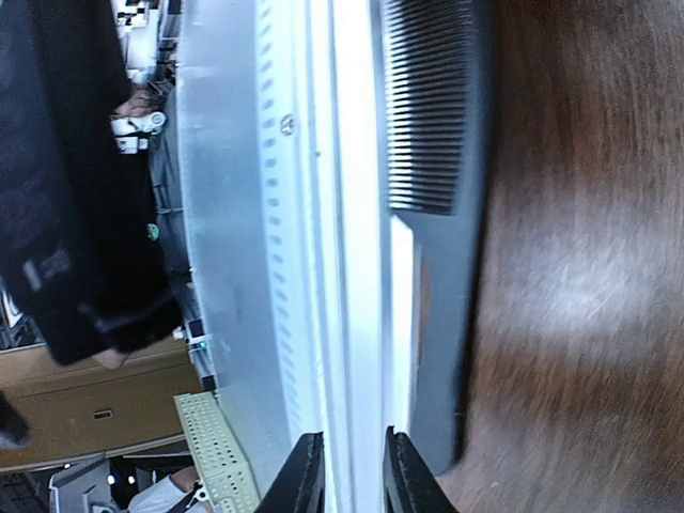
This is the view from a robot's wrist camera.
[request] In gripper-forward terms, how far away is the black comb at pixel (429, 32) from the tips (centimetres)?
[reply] 4.5cm
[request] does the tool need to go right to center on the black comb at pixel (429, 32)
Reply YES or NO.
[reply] YES
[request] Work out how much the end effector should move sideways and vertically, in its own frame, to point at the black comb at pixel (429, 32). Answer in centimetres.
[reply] right: 2.2cm; up: 10.9cm
